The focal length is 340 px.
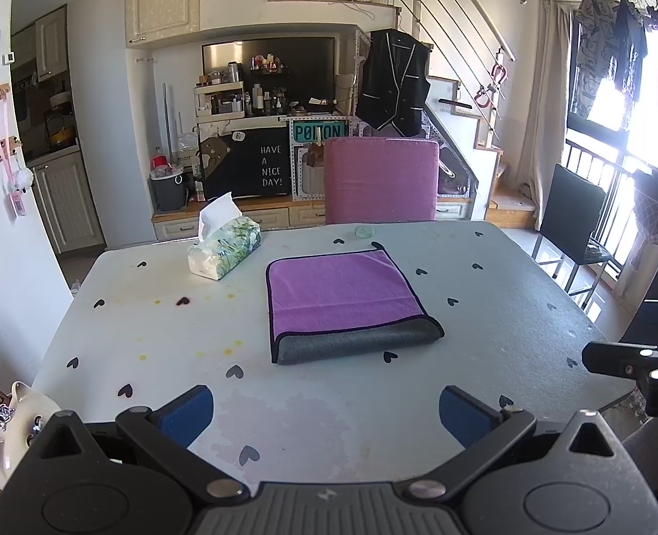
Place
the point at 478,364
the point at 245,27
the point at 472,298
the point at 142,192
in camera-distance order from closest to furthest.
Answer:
the point at 478,364 → the point at 472,298 → the point at 245,27 → the point at 142,192

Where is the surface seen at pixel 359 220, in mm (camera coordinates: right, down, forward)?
(195, -303, 2207)

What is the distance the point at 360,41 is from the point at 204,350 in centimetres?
205.6

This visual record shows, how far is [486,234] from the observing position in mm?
961

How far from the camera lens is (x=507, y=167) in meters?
2.971

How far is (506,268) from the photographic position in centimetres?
80.7

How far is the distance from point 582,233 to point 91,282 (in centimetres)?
219.2

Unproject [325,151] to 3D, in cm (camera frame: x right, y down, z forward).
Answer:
(-2.1, -72.3, 205.7)

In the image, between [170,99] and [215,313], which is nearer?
[215,313]

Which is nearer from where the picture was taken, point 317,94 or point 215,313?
point 215,313

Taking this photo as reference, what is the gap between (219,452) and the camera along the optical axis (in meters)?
0.397

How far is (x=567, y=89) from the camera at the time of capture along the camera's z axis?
216.4cm

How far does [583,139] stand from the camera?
2.227 meters

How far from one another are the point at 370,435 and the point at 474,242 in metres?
0.672

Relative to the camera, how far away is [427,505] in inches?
2.05

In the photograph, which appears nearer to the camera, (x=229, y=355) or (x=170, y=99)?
(x=229, y=355)

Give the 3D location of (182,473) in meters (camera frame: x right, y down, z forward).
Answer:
(-0.033, 0.045, 0.061)

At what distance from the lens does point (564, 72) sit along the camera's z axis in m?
2.108

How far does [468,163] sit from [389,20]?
1.221 m

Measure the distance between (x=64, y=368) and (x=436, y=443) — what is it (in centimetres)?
66.7

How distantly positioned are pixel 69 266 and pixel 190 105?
156.8cm

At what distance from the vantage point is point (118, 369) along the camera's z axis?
50.3cm

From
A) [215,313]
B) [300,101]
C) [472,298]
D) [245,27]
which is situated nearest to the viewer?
[215,313]
